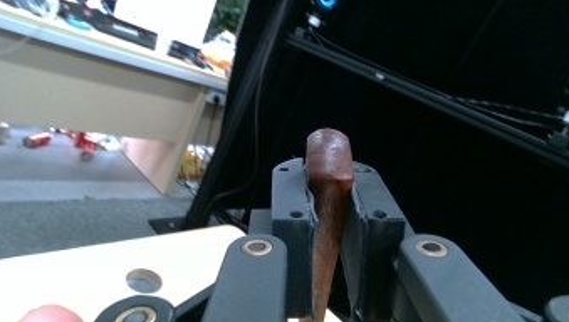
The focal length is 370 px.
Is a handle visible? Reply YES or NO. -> YES.
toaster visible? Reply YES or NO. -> NO.
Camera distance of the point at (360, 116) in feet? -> Approximately 4.5 ft.
